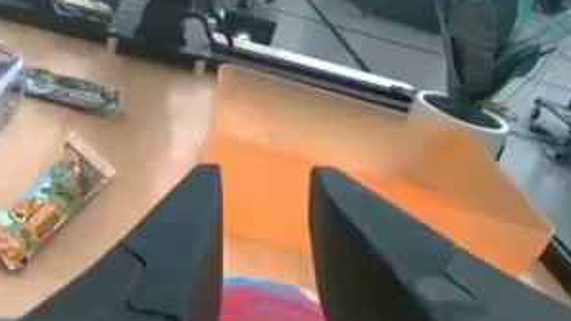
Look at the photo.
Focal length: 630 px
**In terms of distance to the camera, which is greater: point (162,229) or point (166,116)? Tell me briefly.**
point (166,116)

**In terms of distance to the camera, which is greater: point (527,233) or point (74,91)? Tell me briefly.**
point (74,91)

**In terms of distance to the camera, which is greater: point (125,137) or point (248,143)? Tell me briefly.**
point (125,137)

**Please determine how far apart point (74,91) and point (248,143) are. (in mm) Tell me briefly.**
Roughly 208 mm in a straight line.

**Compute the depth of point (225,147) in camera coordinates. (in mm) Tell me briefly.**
Somewhere near 426 mm.

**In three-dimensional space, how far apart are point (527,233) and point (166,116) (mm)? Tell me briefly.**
Looks like 327 mm.

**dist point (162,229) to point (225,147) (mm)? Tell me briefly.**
Looks like 346 mm.

